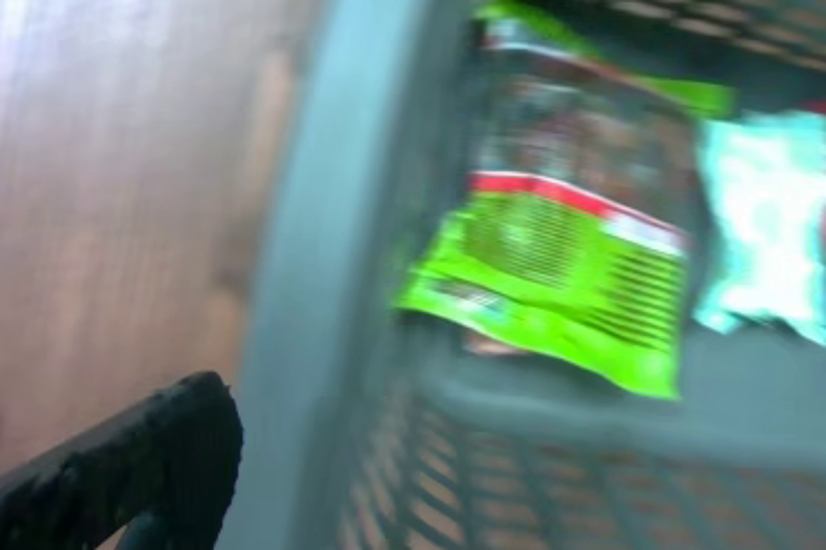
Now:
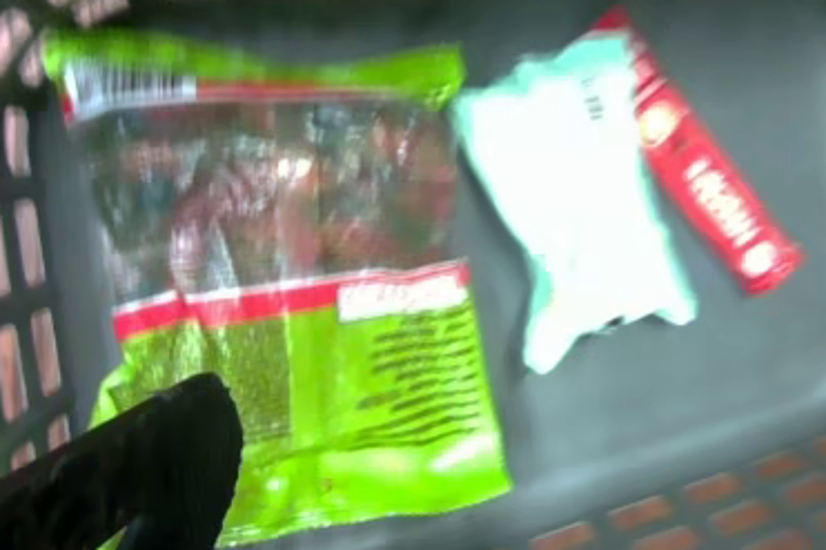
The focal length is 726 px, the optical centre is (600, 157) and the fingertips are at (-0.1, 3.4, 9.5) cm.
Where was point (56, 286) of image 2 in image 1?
[440, 146]
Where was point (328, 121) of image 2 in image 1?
[636, 104]
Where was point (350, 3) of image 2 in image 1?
[659, 35]
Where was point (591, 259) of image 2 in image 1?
[765, 266]
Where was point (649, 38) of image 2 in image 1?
out of view
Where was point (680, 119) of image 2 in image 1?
out of view
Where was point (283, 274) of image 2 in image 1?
[586, 187]
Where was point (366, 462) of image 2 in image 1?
[587, 334]
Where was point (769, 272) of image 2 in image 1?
out of view
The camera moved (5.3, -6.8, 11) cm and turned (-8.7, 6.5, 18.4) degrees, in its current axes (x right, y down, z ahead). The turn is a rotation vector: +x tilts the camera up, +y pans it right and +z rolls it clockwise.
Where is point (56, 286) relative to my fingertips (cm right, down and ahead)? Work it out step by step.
Match in image 1: (440, 146)
Lens distortion: small
Without the rotation = (440, 146) rotated by (8.7, -6.5, -18.4) degrees = (338, 101)
Parallax in x = 338 - 56 = 282 px
Pixels from centre = 338 - 600 = -262 px
Depth = (focal length * move right - pixels from centre * move ahead) / parallax = (726 * 5.3 - (-262) * 11) / 282 = (3847.8 - (-2882)) / 282 = 6729.8 / 282 = 23.9 cm
Right of the camera: about -18.2 cm
Down from the camera: about 4.3 cm
From the fingertips = (right, down, depth) - fingertips = (-18.2, 4.3, 23.9) - (-0.1, 3.4, 9.5) = (-18.1, 0.9, 14.4) cm
Between the fingers? no
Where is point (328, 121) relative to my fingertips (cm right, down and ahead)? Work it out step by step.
Match in image 1: (636, 104)
Lens distortion: small
Without the rotation = (636, 104) rotated by (8.7, -6.5, -18.4) degrees = (518, -3)
Parallax in x = 518 - 328 = 190 px
Pixels from centre = 518 - 600 = -82 px
Depth = (focal length * move right - pixels from centre * move ahead) / parallax = (726 * 5.3 - (-82) * 11) / 190 = (3847.8 - (-902)) / 190 = 4749.8 / 190 = 25.0 cm
Right of the camera = (x - centre x) * depth / focal length = (328 - 600) * 25.0 / 726 = -9.4 cm
Down from the camera = (y - centre y) * depth / focal length = (121 - 157) * 25.0 / 726 = -1.2 cm
From the fingertips = (right, down, depth) - fingertips = (-9.4, -1.2, 25.0) - (-0.1, 3.4, 9.5) = (-9.3, -4.6, 15.5) cm
Between the fingers? no
